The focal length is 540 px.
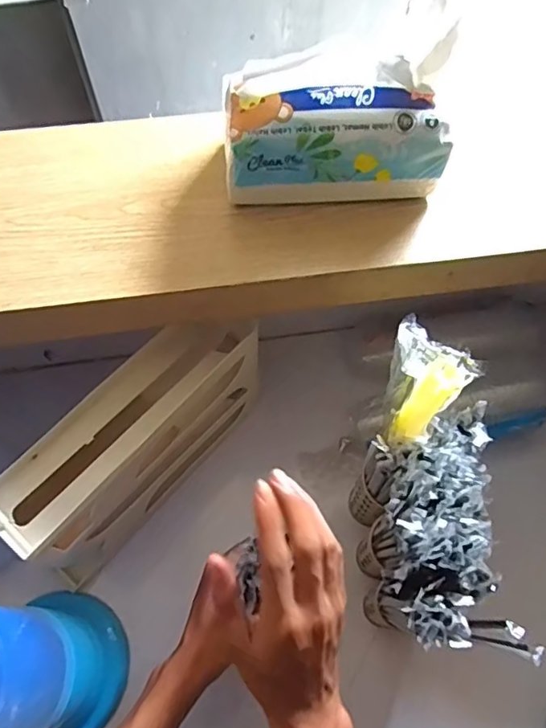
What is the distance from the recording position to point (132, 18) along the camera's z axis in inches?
54.59

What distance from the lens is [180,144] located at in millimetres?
487

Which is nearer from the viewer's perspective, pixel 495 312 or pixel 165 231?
pixel 165 231

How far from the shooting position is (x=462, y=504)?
42.7cm

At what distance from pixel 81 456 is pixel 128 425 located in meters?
0.049

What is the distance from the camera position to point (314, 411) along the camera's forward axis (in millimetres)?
702

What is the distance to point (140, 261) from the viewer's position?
0.441 meters

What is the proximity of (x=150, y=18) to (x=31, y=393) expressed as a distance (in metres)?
1.136

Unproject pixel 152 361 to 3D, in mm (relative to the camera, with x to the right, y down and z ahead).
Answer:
(-118, -2, 525)

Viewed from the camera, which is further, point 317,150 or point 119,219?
point 119,219

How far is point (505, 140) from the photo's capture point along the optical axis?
1.735 ft

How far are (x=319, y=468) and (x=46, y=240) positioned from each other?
0.395 metres

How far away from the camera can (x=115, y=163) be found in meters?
0.475

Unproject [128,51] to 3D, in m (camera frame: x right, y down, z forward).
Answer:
(-0.387, -0.839, 1.445)

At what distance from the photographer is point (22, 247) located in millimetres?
443

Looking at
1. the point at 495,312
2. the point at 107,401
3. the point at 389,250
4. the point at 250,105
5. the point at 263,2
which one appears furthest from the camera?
the point at 263,2

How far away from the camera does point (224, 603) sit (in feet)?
1.156

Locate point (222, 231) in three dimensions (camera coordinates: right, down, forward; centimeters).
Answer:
(-4.4, -11.4, 46.3)

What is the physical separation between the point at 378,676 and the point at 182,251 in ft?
1.576

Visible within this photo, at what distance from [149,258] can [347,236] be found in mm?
167

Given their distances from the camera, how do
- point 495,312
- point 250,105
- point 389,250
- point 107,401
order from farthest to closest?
point 495,312, point 107,401, point 389,250, point 250,105

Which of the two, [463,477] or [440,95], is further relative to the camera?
[440,95]

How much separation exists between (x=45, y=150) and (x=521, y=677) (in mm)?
704
